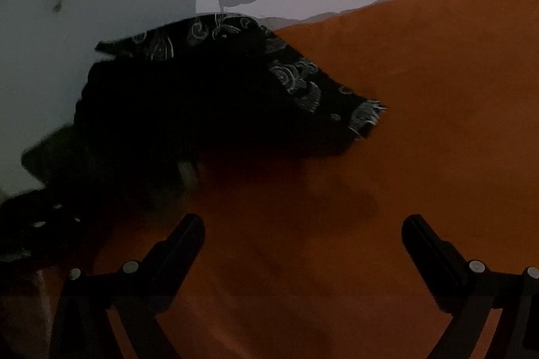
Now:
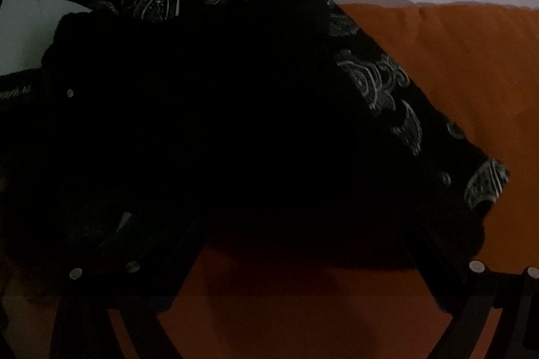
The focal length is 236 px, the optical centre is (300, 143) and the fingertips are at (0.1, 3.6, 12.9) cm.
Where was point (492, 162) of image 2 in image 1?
[368, 101]
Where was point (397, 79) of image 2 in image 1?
[308, 70]
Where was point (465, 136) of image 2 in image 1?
[353, 92]
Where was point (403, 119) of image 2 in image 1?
[309, 91]
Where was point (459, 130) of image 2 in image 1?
[348, 89]
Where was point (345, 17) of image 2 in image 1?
[277, 39]
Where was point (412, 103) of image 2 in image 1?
[316, 82]
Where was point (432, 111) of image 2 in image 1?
[330, 82]
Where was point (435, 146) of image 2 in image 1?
[326, 100]
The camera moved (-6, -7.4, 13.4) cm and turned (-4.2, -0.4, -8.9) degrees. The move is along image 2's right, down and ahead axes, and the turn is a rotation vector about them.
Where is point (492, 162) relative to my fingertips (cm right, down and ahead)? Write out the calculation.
Same point in image 1: (368, 101)
Lens distortion: too large to triangulate
Depth by eye ≈ 14.5 cm
Right of the camera ≈ 15.7 cm
Down from the camera ≈ 1.5 cm
Offset = (right, down, depth) - fingertips = (15.7, 1.5, 14.5) - (0.1, 3.6, 12.9) = (15.6, -2.1, 1.6) cm
Between the fingers? no
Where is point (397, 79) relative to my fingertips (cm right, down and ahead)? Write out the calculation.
Same point in image 1: (308, 70)
Lens distortion: too large to triangulate
Depth by eye ≈ 20.5 cm
Right of the camera ≈ 9.2 cm
Down from the camera ≈ -6.1 cm
Offset = (right, down, depth) - fingertips = (9.2, -6.1, 20.5) - (0.1, 3.6, 12.9) = (9.1, -9.7, 7.6) cm
Between the fingers? no
